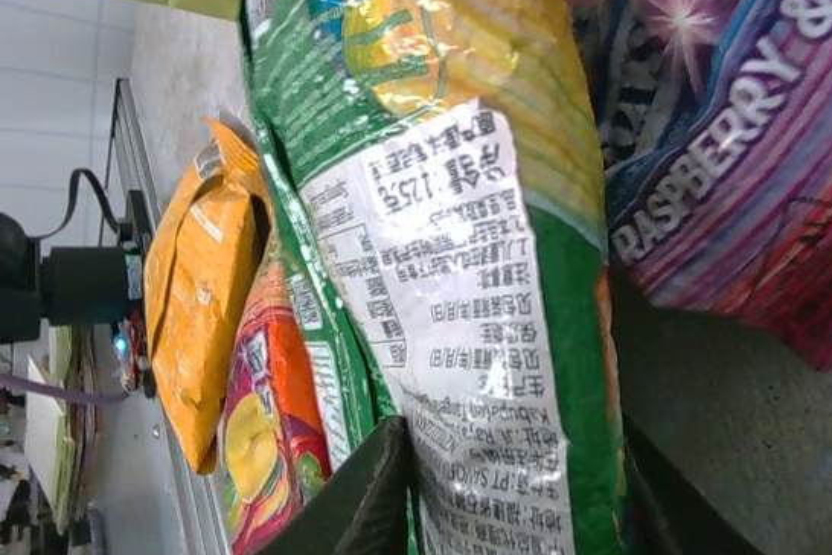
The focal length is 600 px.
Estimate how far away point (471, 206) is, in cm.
6.3
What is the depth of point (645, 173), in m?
0.087
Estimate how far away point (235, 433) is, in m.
0.206
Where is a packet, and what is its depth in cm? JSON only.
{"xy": [204, 250], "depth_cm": 24.6}
